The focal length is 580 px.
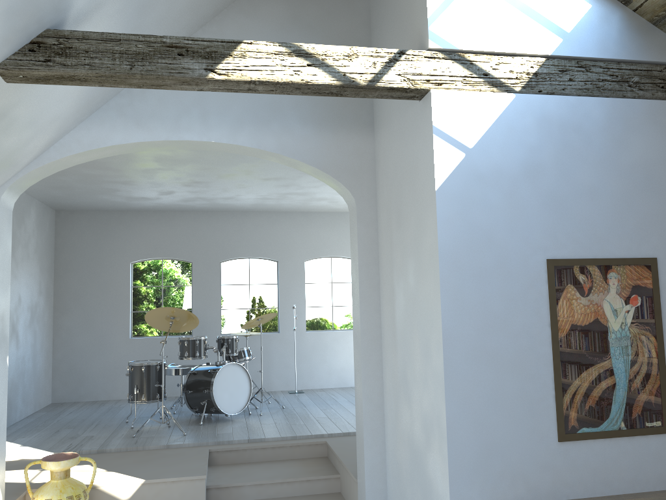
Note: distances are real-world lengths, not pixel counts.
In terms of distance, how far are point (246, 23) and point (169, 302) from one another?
576 centimetres

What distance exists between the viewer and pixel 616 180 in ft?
11.6

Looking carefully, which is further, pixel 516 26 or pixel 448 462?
pixel 516 26

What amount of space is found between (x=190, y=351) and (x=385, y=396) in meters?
3.29

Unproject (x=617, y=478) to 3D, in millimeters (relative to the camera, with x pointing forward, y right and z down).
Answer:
(3344, 1650, 1325)

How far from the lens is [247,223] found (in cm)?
953

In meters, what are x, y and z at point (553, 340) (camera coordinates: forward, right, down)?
(3.35, 1.28, 0.52)

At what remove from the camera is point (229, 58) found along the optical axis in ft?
10.5

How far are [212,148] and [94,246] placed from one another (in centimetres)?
532

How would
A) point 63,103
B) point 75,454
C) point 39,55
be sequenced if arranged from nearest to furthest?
point 39,55, point 63,103, point 75,454

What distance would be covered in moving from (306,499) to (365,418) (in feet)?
4.09

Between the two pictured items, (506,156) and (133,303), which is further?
(133,303)

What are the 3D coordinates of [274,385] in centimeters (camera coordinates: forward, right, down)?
(934, -94, 220)

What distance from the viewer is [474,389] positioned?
3.24 m

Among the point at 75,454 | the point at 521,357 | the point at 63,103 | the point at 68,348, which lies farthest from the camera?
the point at 68,348

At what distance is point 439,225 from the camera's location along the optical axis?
3.30 m

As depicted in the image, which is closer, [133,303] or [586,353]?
[586,353]

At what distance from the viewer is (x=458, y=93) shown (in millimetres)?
3403

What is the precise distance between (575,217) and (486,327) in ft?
2.89

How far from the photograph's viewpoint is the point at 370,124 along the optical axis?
15.2 ft

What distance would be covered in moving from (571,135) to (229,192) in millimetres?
5286

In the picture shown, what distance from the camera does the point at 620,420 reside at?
3380 mm

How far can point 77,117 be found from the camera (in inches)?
161
